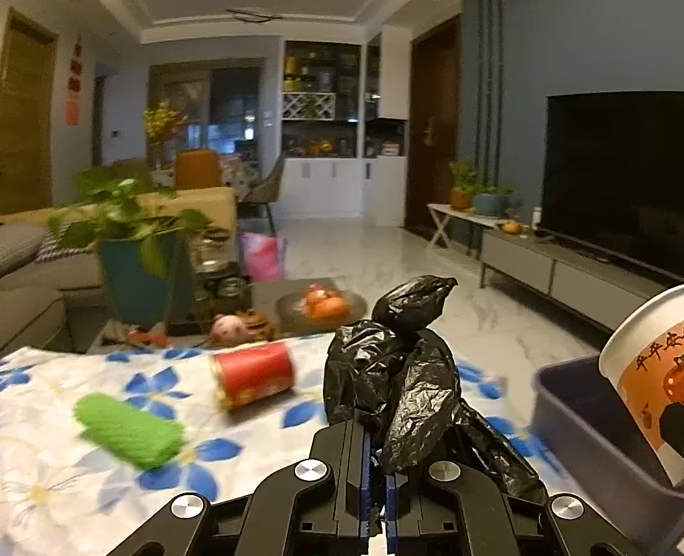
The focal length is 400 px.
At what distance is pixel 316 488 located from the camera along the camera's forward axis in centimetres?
7.2

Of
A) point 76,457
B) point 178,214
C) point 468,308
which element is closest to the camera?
point 76,457

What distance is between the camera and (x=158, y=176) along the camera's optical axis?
9.896ft

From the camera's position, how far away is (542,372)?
0.370 m

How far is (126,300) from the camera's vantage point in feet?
1.964

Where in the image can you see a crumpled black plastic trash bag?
(410, 371)

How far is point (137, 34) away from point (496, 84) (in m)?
4.018

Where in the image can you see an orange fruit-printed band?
[681,372]

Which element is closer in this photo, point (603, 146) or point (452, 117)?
point (603, 146)

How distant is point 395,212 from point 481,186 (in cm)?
201.7

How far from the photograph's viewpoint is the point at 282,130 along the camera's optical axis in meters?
4.735

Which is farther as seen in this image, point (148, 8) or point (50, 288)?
point (148, 8)

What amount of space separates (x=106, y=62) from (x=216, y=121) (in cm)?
171.3

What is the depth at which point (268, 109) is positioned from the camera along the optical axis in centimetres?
464.9

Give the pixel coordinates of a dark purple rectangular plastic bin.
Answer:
[590, 424]

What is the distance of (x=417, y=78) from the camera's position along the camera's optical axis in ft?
13.328

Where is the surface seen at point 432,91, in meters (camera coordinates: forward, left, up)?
(3.782, -0.911, 1.986)

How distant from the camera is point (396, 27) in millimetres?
3974

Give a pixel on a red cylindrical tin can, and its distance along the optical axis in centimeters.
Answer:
[254,373], 38.2 centimeters

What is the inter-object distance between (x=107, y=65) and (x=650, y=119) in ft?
16.956

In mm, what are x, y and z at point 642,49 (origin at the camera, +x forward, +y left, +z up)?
(1308, -1467, 1201)
